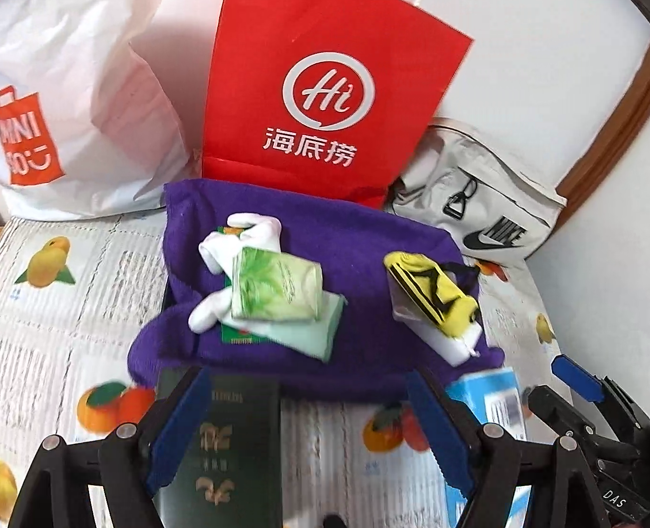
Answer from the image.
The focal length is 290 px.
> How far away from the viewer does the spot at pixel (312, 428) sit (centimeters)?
21.3 centimeters.
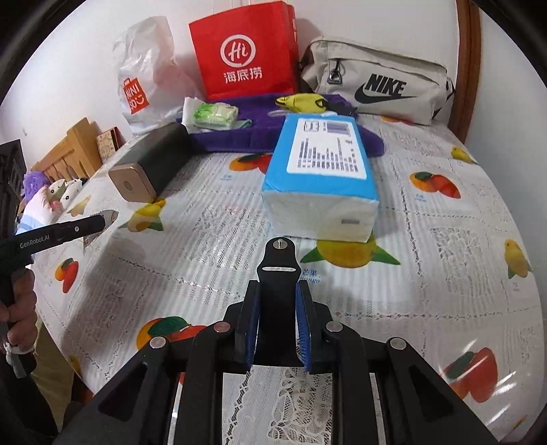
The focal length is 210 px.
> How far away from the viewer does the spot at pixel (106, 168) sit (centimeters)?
38.0 centimeters.
